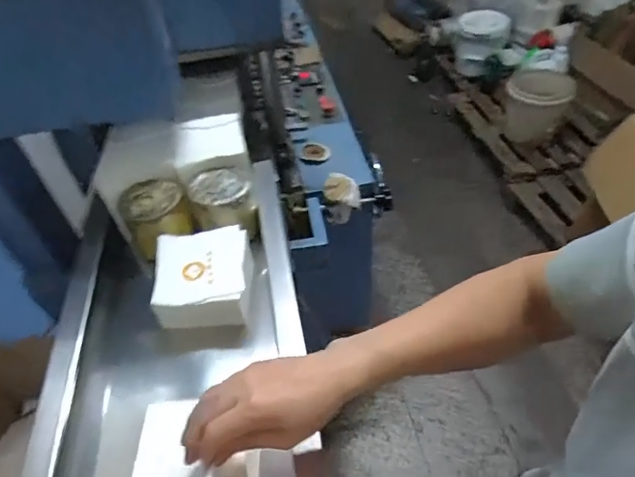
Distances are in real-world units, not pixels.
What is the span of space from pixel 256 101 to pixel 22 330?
1020 millimetres

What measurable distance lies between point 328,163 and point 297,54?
62.2cm

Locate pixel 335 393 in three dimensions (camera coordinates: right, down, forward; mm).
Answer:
(15, 130, 380)

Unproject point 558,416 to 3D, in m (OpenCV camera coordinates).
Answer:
(0.729, 0.538, 1.371)

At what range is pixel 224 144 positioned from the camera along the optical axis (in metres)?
0.796

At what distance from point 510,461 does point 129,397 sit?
1111 mm

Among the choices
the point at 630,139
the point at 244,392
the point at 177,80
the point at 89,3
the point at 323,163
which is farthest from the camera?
the point at 630,139

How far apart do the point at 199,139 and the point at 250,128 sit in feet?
0.699

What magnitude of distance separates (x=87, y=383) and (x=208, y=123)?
44.7 centimetres

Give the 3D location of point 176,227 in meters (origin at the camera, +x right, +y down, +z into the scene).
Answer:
(-0.213, -0.017, 0.682)

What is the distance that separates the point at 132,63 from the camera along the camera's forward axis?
76.1cm

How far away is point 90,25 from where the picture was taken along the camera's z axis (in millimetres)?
691

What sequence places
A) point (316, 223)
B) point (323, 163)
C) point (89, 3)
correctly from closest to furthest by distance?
point (89, 3) → point (316, 223) → point (323, 163)

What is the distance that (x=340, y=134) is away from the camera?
48.14 inches

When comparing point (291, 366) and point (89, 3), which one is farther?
point (89, 3)

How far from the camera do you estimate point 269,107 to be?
0.951 meters

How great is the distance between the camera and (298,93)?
1350mm

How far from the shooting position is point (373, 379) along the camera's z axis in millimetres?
394

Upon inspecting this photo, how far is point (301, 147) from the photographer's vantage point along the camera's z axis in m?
1.192

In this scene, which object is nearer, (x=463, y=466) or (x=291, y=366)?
(x=291, y=366)

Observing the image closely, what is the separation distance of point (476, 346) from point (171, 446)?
0.325 m

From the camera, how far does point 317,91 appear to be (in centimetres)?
137.3

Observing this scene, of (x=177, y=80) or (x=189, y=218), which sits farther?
(x=177, y=80)
